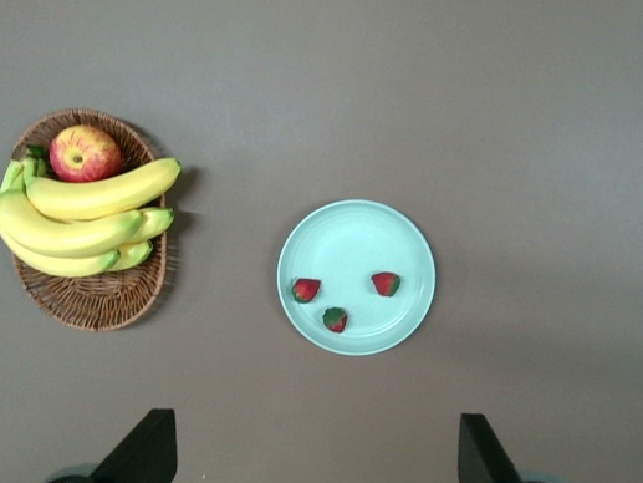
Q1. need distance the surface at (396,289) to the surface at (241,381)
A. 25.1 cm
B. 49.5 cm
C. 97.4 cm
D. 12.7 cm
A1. A

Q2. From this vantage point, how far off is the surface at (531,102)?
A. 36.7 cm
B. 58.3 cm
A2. B

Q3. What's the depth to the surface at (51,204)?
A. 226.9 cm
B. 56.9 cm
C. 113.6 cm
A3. B

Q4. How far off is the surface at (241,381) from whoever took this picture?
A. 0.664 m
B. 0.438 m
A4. A

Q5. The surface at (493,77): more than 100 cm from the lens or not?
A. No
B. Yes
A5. A

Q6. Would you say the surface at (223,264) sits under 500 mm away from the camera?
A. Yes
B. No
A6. B

